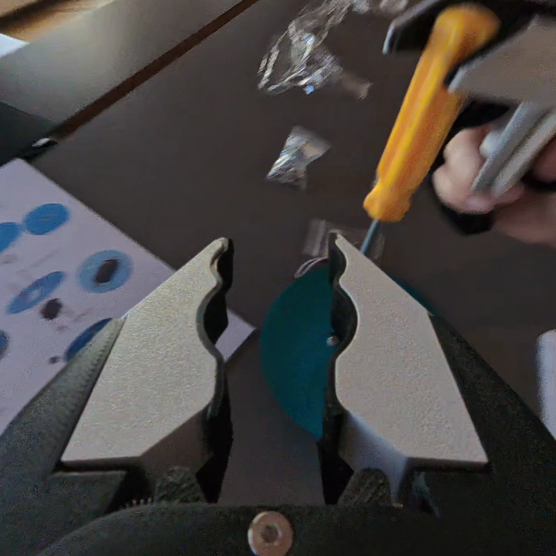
Q1. Can you tell how far the teal disc near 295,349 is from the camera?
A1. 0.231 metres

Q2. How far is it from the teal disc near 295,349 over to the dark tabletop near 174,98?
A2. 0.342 metres

Q3. How far away does the point at 426,237 sit from the point where this was shot?
A3. 0.330 metres

Q4. At what distance from the camera does the dark tabletop near 174,98 appear?
A4. 0.427 metres

Q5. The point at 493,4 and the point at 289,62: distance?
A5. 0.392 metres

Q6. Depth reading at the point at 55,265?
A6. 0.291 metres

